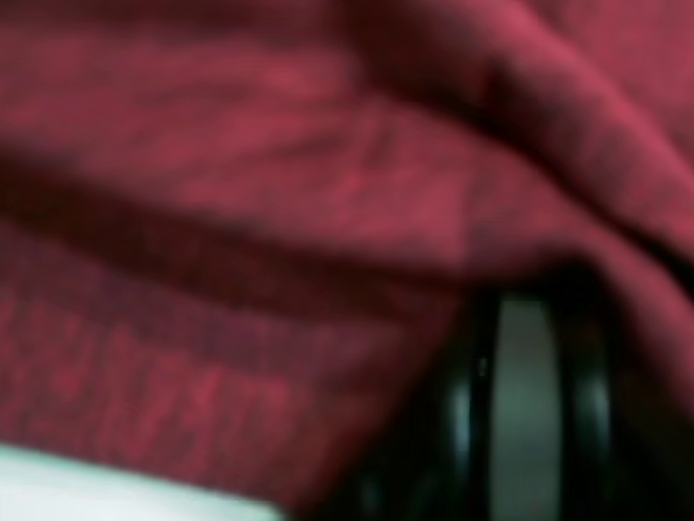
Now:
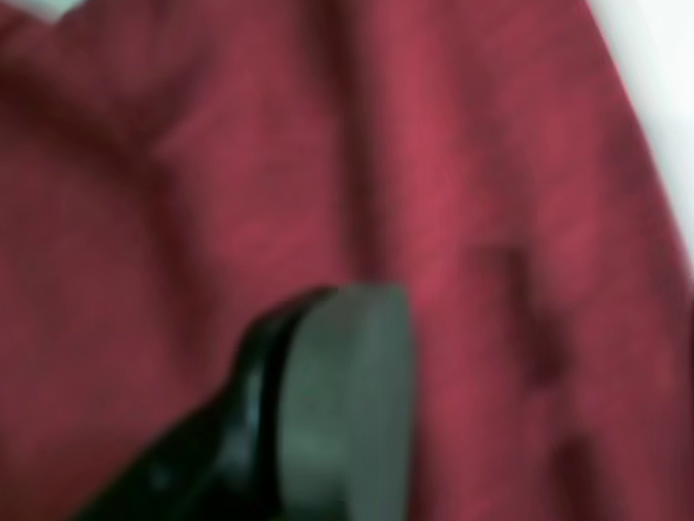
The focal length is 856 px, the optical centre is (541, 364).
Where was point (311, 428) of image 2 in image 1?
moved
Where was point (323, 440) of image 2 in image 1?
moved
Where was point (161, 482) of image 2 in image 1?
on the gripper
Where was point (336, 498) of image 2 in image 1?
on the gripper
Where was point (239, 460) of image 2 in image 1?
on the gripper
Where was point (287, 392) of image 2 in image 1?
on the gripper
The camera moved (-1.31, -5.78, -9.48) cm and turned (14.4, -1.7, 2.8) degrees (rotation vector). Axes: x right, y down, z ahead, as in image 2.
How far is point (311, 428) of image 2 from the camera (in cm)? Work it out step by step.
In image 1: it moved, so can't triangulate
Depth by eye ≈ 8.0 cm
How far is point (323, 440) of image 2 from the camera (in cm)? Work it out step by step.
In image 1: it moved, so can't triangulate
Depth by eye ≈ 8.0 cm
